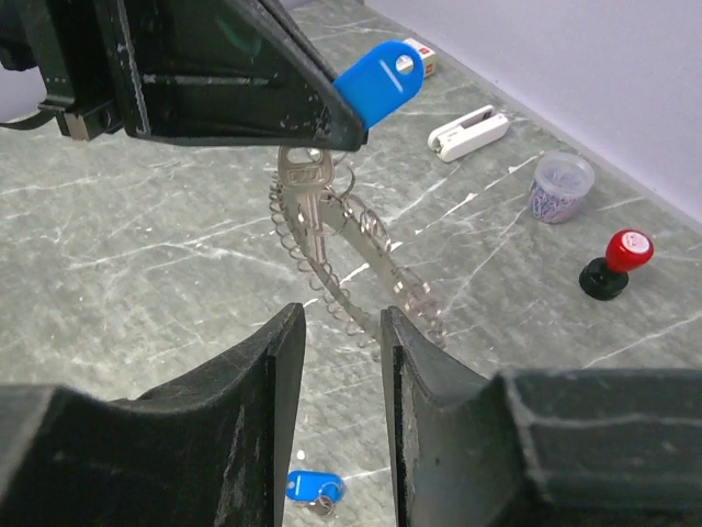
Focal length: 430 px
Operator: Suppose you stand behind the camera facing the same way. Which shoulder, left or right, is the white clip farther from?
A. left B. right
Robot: A
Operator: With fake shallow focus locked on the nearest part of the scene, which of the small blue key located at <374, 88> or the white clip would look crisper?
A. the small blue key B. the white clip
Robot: A
